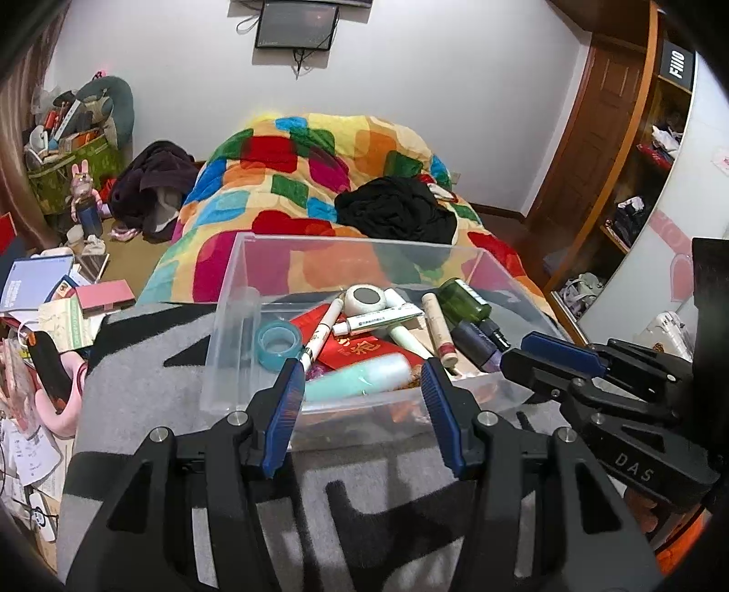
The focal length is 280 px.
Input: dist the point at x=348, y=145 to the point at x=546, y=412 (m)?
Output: 0.810 metres
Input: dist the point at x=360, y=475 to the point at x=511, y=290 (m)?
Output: 0.212 metres
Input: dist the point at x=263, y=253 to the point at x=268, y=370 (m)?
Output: 0.098 metres
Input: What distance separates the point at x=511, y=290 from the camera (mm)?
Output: 247 millimetres
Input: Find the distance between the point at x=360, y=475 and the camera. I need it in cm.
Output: 15.4 centimetres
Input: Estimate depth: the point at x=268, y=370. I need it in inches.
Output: 8.0 inches
